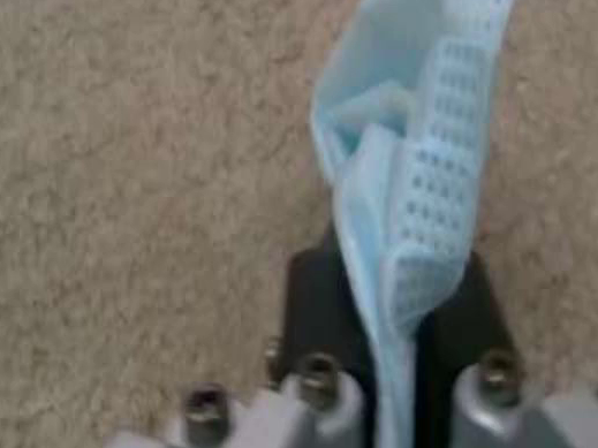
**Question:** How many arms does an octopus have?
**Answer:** An octopus has eight arms.

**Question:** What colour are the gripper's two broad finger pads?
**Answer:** The finger pads are black.

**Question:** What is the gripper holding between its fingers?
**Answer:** A crumpled piece of thin, dimpled material that looks like a disposable face mask is between the gripper's fingers.

**Question:** distance camera point (131, 323)
**Answer:** Around 13.1 centimeters.

**Question:** please estimate depth for the mask located at (415, 175)
**Answer:** Around 9.8 centimeters.

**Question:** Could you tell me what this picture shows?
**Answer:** A slightly blurry close-up shows a robot gripper pinching a crumpled face mask above a speckled, carpet-like surface.

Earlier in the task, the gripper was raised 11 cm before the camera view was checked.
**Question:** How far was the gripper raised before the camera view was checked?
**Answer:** It was raised 11 cm.

**Question:** Could you check if the carpet located at (59, 175) is closer to the camera than 28 centimeters?
**Answer:** Yes.

